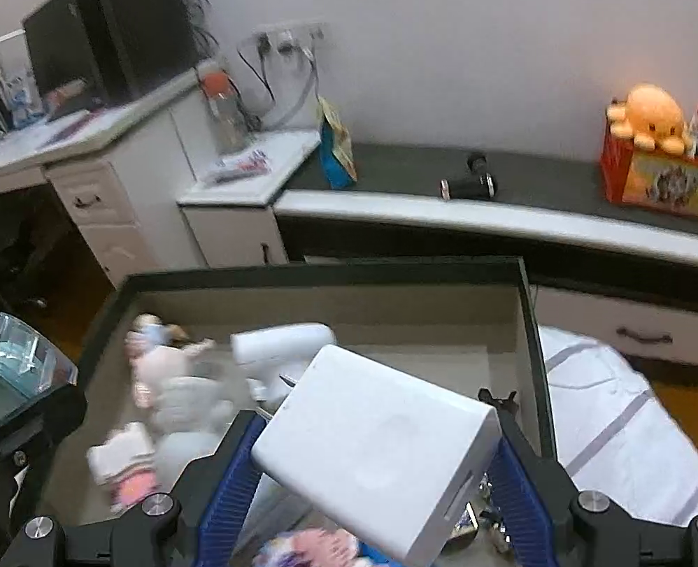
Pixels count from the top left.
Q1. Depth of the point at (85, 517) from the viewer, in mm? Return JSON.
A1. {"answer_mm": 210}

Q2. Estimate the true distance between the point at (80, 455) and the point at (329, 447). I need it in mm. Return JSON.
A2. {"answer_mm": 227}

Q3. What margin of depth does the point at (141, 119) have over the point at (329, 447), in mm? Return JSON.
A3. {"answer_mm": 846}

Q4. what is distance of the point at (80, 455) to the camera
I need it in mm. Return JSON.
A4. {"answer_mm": 226}

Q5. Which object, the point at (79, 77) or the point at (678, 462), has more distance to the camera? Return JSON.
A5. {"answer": "point at (79, 77)"}

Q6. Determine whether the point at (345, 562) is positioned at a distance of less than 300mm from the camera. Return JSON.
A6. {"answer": true}

